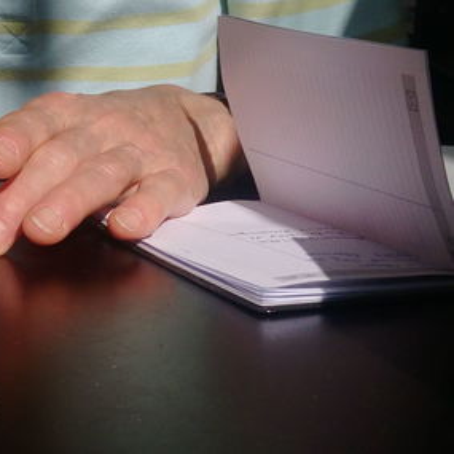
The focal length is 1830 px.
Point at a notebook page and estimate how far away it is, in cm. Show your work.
Pixel: (276, 246)
Opposite edges: (145, 239), (432, 271)
Apparent span = √((432 − 145)² + (271 − 239)²) = 289 px
Physical span ≈ 11.0 cm
Distance = focal length × physical span ÷ apparent span = 1830 × 11.0 ÷ 289 = 69.7 cm
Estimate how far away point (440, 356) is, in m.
0.61
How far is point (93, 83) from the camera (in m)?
0.94
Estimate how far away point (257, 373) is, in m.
0.60
